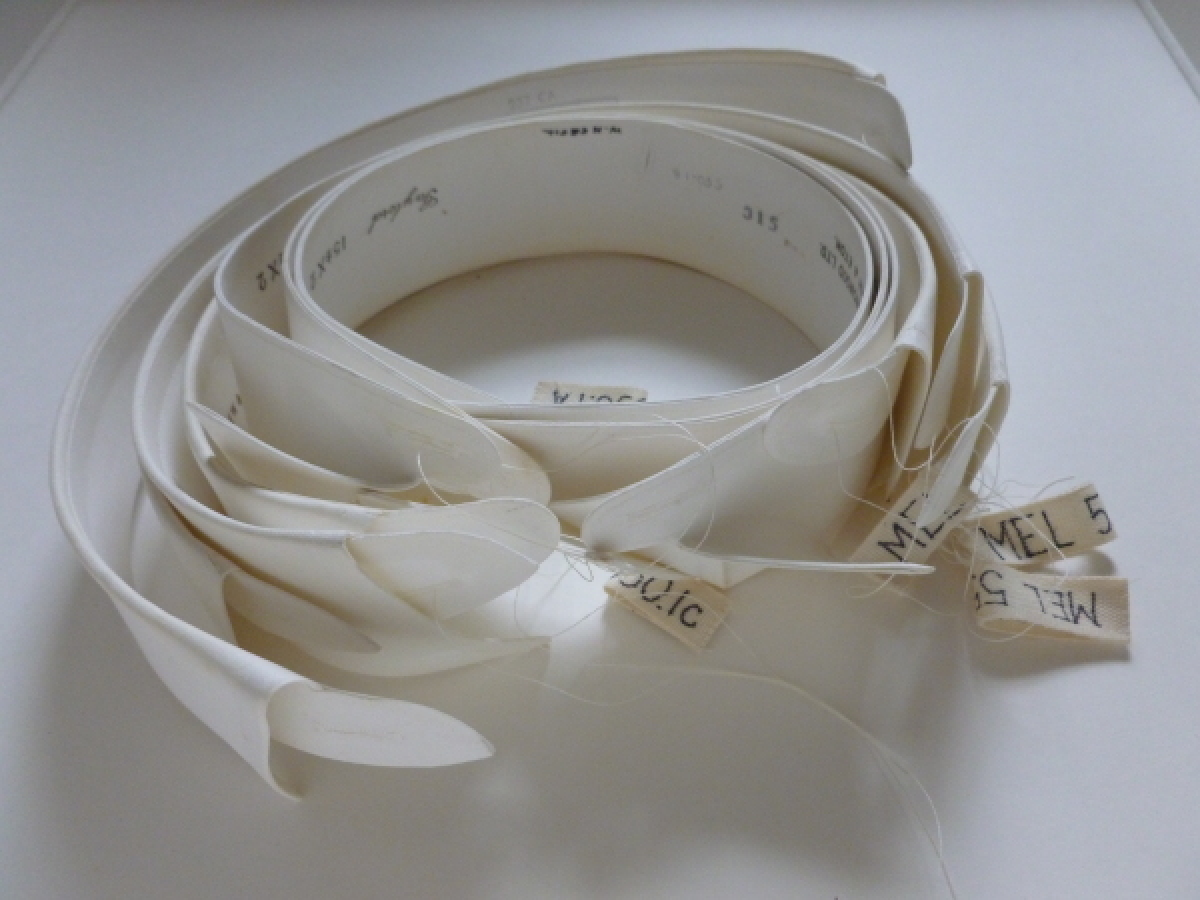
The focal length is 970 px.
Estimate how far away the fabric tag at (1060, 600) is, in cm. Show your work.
Opposite edges: (973, 596), (1129, 611)
Actual size ≈ 3.8 cm
Size in pixels = √((1129 - 973)² + (611 - 596)²) = 157 px
Depth = focal length × actual size / size in pixels = 970 × 3.8 / 157 = 23.5 cm
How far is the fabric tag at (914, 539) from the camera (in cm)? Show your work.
Opposite edges: (852, 560), (974, 494)
Actual size ≈ 3.5 cm
Size in pixels = √((974 - 852)² + (560 - 494)²) = 139 px
Depth = focal length × actual size / size in pixels = 970 × 3.5 / 139 = 24.4 cm
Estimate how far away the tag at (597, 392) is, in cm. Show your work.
Opposite edges: (534, 392), (647, 398)
Actual size ≈ 3.2 cm
Size in pixels = √((647 - 534)² + (398 - 392)²) = 113 px
Depth = focal length × actual size / size in pixels = 970 × 3.2 / 113 = 27.5 cm
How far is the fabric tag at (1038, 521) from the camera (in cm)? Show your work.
Opposite edges: (981, 547), (1107, 511)
Actual size ≈ 3.3 cm
Size in pixels = √((1107 - 981)² + (547 - 511)²) = 131 px
Depth = focal length × actual size / size in pixels = 970 × 3.3 / 131 = 24.4 cm
